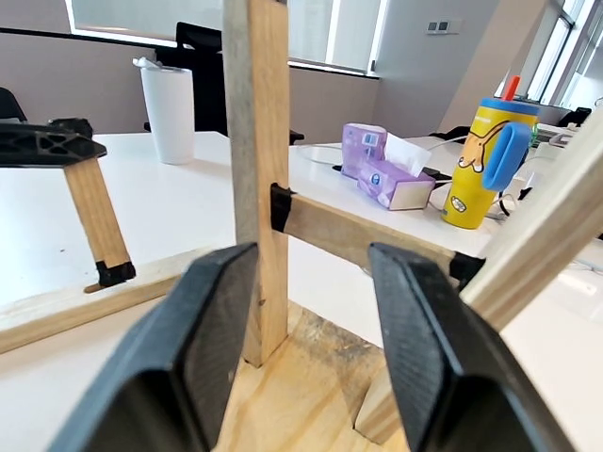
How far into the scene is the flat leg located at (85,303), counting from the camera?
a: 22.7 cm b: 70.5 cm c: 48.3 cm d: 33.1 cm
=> a
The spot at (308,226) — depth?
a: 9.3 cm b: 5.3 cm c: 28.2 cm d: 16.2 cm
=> d
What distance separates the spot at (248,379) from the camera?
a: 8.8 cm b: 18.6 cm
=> b
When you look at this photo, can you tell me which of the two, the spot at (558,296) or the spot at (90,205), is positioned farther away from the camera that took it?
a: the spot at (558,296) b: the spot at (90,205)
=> a
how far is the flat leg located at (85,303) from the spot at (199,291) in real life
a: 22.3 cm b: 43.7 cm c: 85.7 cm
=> a
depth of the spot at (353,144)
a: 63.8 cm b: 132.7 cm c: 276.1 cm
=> a
